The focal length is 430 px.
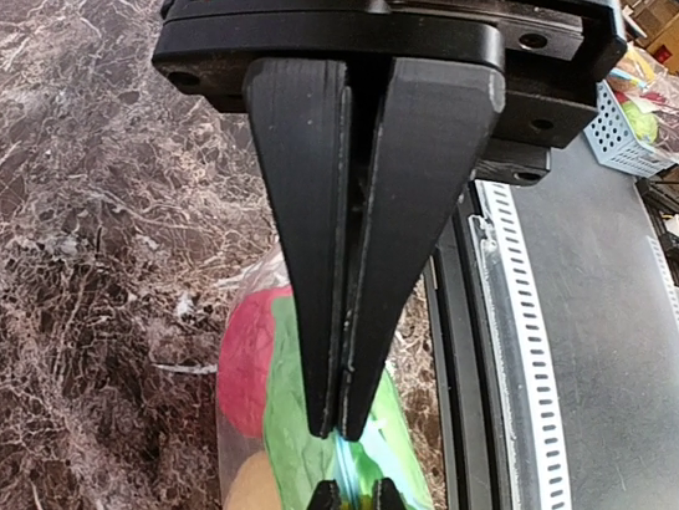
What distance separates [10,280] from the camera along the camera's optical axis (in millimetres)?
195

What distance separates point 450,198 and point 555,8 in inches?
1.87

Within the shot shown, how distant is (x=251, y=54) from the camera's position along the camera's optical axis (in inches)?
2.89

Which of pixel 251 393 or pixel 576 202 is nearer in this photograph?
pixel 251 393

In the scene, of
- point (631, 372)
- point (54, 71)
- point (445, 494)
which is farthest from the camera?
point (631, 372)

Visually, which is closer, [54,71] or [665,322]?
[54,71]

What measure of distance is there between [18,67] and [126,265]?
0.21 m

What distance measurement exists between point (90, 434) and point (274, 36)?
8.10 inches

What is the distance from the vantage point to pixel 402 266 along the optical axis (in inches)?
2.94

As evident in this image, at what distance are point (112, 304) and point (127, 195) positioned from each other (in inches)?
2.93

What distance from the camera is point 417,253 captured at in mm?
74

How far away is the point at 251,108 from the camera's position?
2.91 inches

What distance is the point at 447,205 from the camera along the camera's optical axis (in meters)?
0.07

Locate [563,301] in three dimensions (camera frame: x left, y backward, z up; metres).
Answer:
(-0.218, -0.373, -0.044)

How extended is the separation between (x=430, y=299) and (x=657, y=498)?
34.7cm

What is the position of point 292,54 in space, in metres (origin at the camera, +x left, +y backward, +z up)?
(0.009, -0.071, 0.036)

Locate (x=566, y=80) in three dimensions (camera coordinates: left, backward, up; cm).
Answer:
(-5.1, -8.2, 4.0)

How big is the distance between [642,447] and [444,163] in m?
0.45

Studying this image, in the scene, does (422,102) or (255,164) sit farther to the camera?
(255,164)

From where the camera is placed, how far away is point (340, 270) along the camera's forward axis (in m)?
0.08

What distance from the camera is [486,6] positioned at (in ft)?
0.23

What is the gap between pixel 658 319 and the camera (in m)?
0.45

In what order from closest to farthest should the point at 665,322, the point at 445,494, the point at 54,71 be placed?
the point at 445,494 < the point at 54,71 < the point at 665,322
